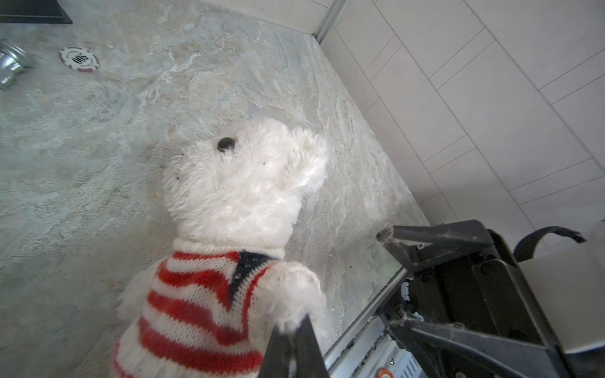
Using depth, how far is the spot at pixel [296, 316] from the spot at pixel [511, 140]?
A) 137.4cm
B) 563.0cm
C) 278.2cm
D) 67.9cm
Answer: D
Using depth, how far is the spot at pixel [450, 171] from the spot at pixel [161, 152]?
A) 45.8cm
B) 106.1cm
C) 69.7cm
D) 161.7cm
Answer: C
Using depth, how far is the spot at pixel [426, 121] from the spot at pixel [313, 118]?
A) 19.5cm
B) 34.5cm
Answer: B
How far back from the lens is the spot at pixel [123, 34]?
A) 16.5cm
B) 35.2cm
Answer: B
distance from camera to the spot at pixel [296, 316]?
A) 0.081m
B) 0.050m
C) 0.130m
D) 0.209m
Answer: A
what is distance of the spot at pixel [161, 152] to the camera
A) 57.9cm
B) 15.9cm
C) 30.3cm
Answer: C
